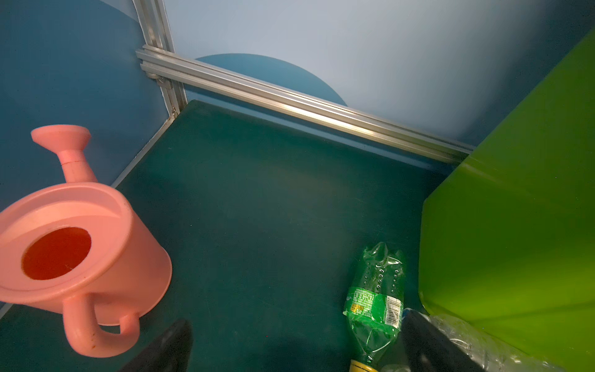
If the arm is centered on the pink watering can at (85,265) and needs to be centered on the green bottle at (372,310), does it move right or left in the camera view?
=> Right
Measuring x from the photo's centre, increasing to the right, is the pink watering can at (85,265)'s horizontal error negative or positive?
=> Negative
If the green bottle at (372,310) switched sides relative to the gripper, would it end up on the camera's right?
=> No
